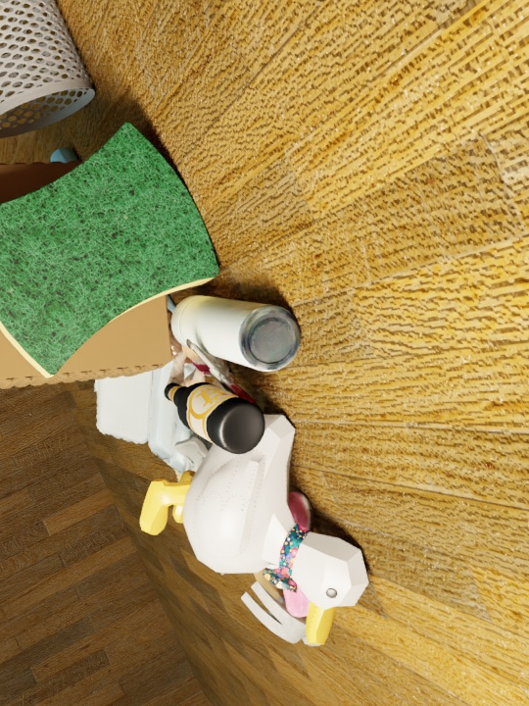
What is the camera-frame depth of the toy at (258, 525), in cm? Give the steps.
Edges: (211, 446), (322, 645)
Real span across the view ~ 26.3 cm
Span in the image = sqrt((322 - 211)**2 + (645 - 446)**2) = 228 px
Focal length ~ 900 px
Distance from the camera = focal length * real span / span in the image = 900 * 26.3 / 228 = 103.8 cm
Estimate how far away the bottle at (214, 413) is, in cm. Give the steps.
Edges: (164, 389), (262, 437)
Real span across the view ~ 12.6 cm
Span in the image = sqrt((262 - 164)**2 + (437 - 389)**2) = 109 px
Distance from the camera = focal length * real span / span in the image = 900 * 12.6 / 109 = 104.0 cm
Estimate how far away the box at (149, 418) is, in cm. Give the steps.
Edges: (154, 370), (178, 474)
Real span across the view ~ 16.3 cm
Span in the image = sqrt((178 - 154)**2 + (474 - 370)**2) = 107 px
Distance from the camera = focal length * real span / span in the image = 900 * 16.3 / 107 = 137.1 cm
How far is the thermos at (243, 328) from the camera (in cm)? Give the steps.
Edges: (170, 323), (300, 341)
Real span across the view ~ 14.2 cm
Span in the image = sqrt((300 - 170)**2 + (341 - 323)**2) = 131 px
Distance from the camera = focal length * real span / span in the image = 900 * 14.2 / 131 = 97.6 cm
